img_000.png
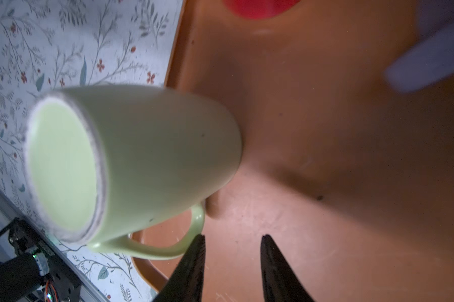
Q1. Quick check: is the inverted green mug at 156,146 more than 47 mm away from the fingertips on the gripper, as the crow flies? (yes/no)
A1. yes

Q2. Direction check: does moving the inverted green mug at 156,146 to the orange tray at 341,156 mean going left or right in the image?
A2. right

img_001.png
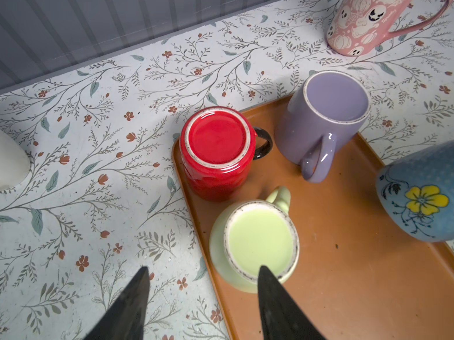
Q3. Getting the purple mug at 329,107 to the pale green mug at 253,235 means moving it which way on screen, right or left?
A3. left

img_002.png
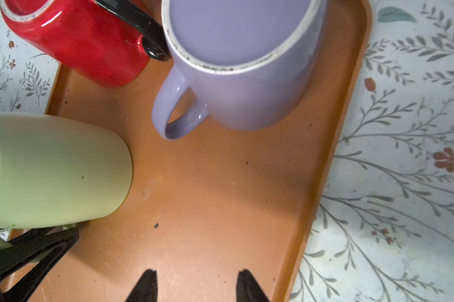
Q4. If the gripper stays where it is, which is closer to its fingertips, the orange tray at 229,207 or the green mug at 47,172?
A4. orange tray

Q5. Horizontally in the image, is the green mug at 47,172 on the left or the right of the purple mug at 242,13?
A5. left

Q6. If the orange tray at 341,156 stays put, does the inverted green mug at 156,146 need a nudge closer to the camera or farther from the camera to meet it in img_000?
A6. farther

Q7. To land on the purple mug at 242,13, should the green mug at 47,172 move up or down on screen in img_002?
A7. up

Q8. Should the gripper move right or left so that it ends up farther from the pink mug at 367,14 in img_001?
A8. left

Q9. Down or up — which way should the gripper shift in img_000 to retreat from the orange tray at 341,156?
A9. down

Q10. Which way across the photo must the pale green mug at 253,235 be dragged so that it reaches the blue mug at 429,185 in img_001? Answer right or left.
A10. right

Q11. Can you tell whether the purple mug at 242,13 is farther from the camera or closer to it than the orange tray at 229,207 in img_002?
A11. closer

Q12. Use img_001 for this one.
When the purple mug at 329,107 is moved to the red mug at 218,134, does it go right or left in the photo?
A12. left

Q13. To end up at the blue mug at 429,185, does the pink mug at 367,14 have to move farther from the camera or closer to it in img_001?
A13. closer

